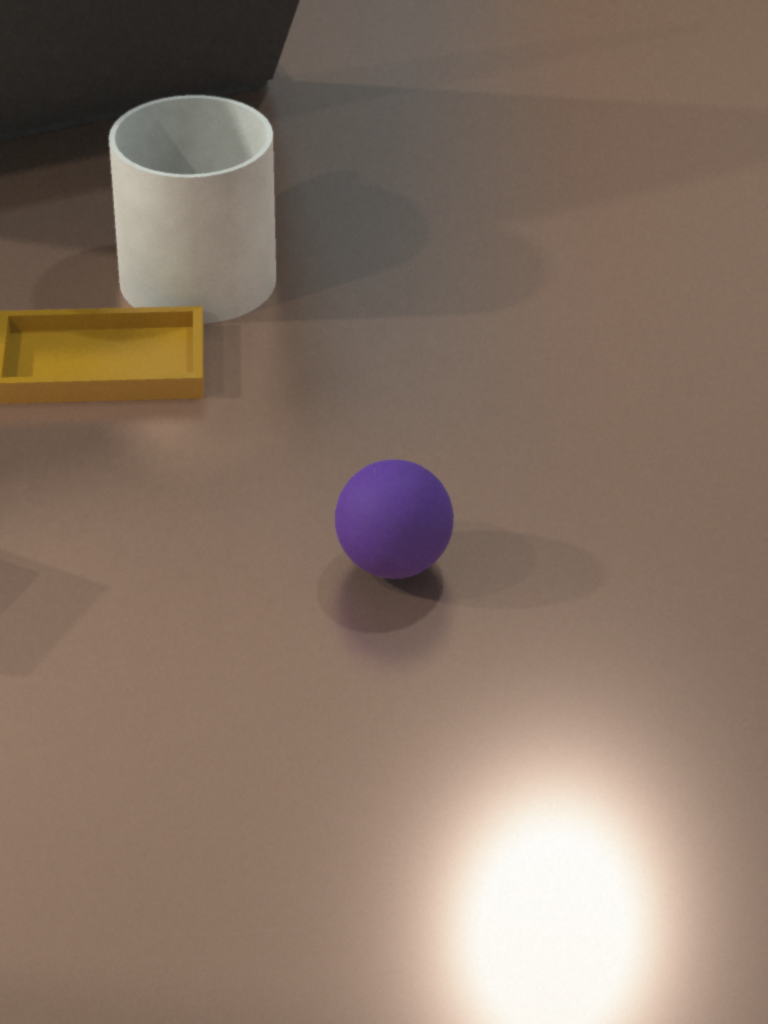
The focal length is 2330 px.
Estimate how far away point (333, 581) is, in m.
1.12
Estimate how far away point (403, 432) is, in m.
1.21
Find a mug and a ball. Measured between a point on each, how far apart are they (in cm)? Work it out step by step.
Mug: at (194, 215), depth ≈ 124.2 cm
Ball: at (394, 519), depth ≈ 108.1 cm
Gap in the image plane ≈ 19.3 cm
Depth gap = 124.2 - 108.1 = 16.1 cm
Total distance = √(gap in the image plane² + depth gap²) = √(19.3² + 16.1²) = 25.1 cm
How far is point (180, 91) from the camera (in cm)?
146.2
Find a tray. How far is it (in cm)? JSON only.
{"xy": [101, 354], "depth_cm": 125.7}
